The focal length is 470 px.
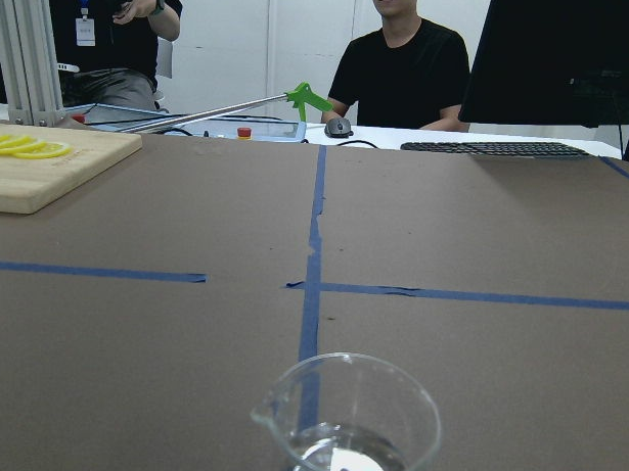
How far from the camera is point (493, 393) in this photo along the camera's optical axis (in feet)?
0.774

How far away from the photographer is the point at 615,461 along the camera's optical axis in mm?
202

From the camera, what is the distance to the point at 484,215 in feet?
1.526

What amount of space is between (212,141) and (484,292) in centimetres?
45.6

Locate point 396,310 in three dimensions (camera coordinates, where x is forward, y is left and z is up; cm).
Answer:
(29.9, -5.2, -4.7)

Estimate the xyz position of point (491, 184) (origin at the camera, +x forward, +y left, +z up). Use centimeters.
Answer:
(56.0, -20.9, 6.0)

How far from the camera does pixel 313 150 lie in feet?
2.135

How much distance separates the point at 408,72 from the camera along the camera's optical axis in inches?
63.10

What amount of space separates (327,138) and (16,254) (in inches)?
36.91

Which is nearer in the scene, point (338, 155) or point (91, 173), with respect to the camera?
point (91, 173)

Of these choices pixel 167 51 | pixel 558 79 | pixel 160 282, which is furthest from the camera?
pixel 167 51

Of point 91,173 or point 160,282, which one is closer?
point 160,282

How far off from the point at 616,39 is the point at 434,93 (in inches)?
34.07

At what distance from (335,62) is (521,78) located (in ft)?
6.087

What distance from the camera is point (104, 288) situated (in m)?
0.301

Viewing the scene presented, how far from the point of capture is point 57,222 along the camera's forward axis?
1.269ft

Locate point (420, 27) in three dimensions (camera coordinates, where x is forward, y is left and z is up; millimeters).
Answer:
(1601, -361, 708)

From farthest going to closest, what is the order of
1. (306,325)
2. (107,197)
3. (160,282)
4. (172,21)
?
(172,21) > (107,197) > (160,282) > (306,325)

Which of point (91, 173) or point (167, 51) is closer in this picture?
point (91, 173)

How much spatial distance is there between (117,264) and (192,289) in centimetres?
6.6

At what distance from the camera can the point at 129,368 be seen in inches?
9.29

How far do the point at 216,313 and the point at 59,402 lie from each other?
0.095 metres

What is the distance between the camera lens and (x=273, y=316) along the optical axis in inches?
11.21
